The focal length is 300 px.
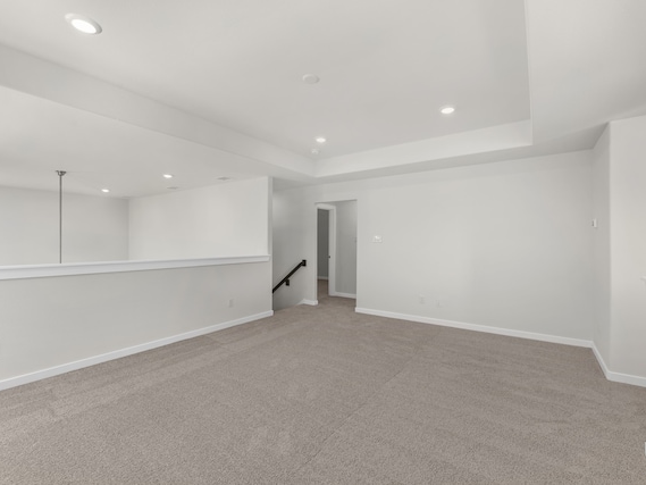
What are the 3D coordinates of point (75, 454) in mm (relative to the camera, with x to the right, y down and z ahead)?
(-1483, 1273, 1860)

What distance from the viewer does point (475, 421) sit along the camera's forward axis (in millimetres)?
2165

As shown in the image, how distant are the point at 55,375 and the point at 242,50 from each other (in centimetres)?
339

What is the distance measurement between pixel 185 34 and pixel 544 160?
4.26 m

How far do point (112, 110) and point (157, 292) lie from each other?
2077mm

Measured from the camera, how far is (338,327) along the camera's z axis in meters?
4.59

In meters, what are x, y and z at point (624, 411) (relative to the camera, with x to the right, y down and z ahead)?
(2.33, 1.30, 2.28)

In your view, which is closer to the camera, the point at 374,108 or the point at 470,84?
the point at 470,84

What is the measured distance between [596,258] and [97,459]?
16.3 ft

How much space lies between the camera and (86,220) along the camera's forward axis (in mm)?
7422

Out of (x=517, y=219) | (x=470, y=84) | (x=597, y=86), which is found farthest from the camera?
(x=517, y=219)

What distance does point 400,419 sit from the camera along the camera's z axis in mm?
2200

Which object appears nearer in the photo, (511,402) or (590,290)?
(511,402)

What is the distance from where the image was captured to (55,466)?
5.79ft

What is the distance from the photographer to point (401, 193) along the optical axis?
5.07 metres

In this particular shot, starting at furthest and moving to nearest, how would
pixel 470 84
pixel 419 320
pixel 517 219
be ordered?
pixel 419 320 → pixel 517 219 → pixel 470 84

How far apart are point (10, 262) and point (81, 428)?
21.4ft

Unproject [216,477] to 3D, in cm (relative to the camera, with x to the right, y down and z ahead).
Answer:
(-58, 128, 167)

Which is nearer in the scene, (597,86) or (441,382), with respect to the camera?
(597,86)

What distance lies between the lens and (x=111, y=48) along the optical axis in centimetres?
226

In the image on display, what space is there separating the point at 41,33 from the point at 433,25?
103 inches

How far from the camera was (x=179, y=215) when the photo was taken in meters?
6.88

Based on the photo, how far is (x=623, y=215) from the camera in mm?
2791
